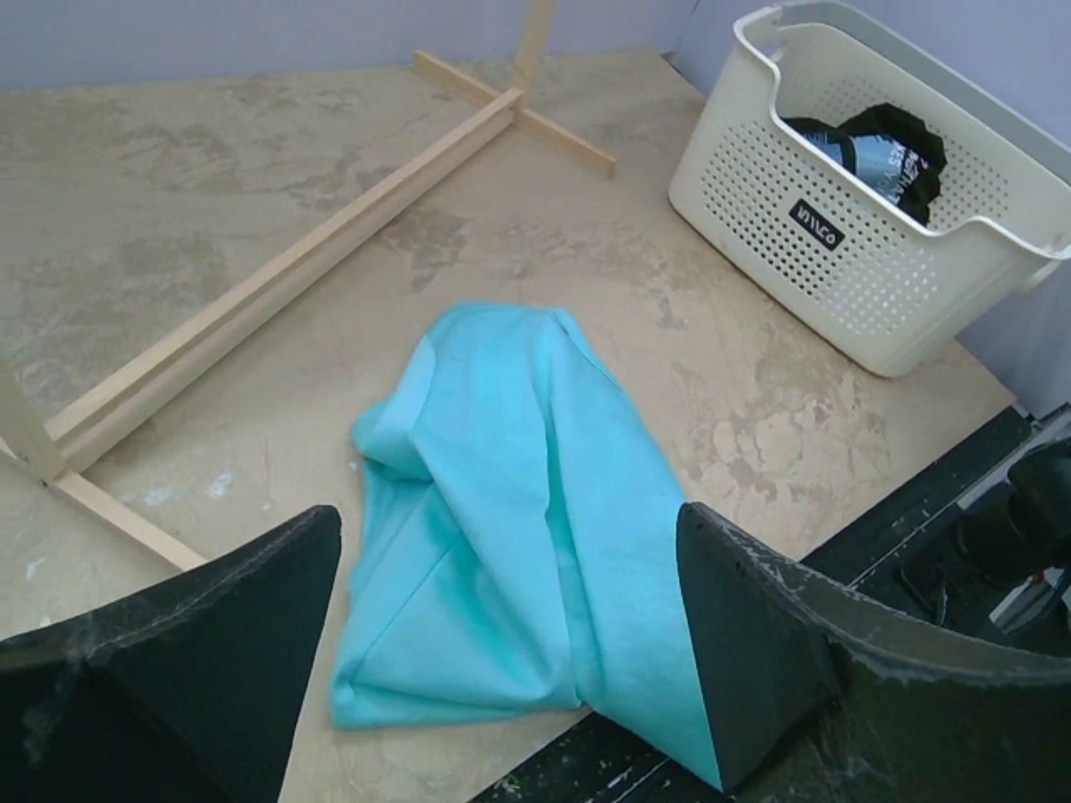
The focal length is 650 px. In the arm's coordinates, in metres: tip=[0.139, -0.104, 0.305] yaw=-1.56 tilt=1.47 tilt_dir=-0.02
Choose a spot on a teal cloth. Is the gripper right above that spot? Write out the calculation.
Teal cloth: at (514, 589)
Going straight down, the gripper lands at: (392, 739)
Offset right in the image ~ 0.055 m
Offset up in the image ~ 0.070 m
Image right, in the arm's axes = (cos(yaw), sin(yaw)) = (cos(-1.56), sin(-1.56)) = (0.011, -1.000)
Image up, in the arm's axes = (-sin(yaw), cos(yaw)) = (1.000, 0.011)
Move = offset right * image right + offset up * image up = 0.055 * (0.011, -1.000) + 0.070 * (1.000, 0.011) = (0.071, -0.054) m
Target = tip + move = (0.139, -0.104) + (0.071, -0.054) = (0.210, -0.158) m
Distance to move = sqrt(0.071**2 + (-0.054)**2) = 0.089 m
Lined up (within 0.02 m)? 0.089 >= 0.02, so no
